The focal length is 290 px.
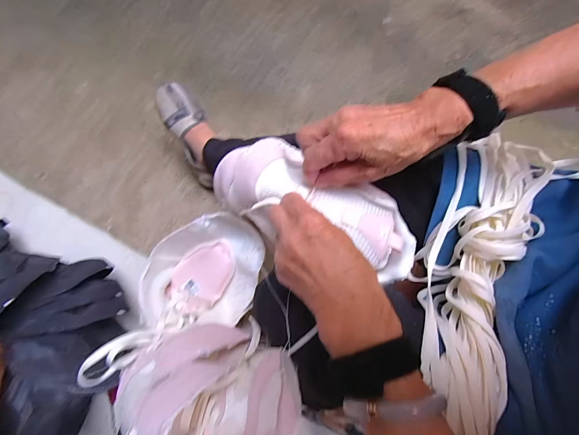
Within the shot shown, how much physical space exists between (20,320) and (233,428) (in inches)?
18.64

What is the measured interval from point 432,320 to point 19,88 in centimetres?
107.5

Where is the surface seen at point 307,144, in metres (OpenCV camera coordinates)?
(0.017, -0.069, 0.277)

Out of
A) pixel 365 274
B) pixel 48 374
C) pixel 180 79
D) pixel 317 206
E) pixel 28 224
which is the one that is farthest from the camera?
pixel 180 79

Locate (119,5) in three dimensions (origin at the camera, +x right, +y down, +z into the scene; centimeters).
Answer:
(-50.2, -62.6, 86.7)

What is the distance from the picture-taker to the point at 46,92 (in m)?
0.775

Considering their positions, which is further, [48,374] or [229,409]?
[48,374]

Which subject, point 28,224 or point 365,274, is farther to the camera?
point 28,224

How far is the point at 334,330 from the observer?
209 mm

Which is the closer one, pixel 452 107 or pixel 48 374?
pixel 452 107

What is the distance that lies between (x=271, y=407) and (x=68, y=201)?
71.1 cm

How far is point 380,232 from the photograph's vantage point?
1.000ft

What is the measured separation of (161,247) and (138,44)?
67.1 centimetres

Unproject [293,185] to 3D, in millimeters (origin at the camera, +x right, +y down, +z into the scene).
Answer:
(4, -33, 308)

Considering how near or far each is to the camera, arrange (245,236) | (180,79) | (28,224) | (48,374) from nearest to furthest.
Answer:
(245,236)
(48,374)
(28,224)
(180,79)

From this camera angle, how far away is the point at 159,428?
0.199 m

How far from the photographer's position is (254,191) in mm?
306

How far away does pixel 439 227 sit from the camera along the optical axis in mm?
332

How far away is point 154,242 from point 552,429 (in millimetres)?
681

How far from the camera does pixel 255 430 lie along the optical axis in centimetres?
21.3

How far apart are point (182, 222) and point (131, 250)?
128mm

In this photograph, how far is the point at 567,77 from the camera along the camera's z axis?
0.222m

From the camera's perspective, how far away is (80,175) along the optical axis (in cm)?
71.8
